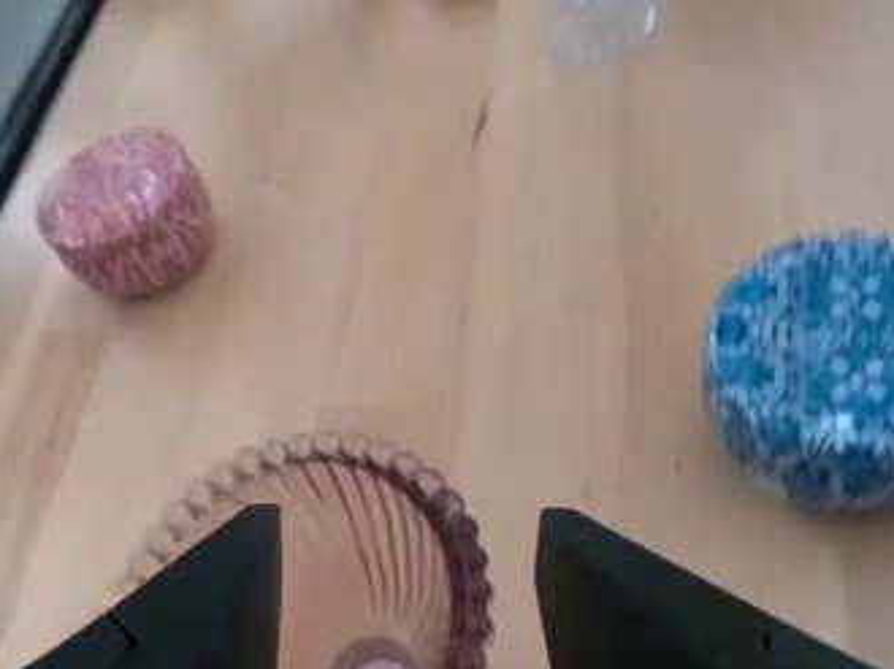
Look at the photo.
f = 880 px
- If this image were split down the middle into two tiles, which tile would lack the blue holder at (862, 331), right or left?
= left
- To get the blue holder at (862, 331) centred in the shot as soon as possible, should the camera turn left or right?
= right
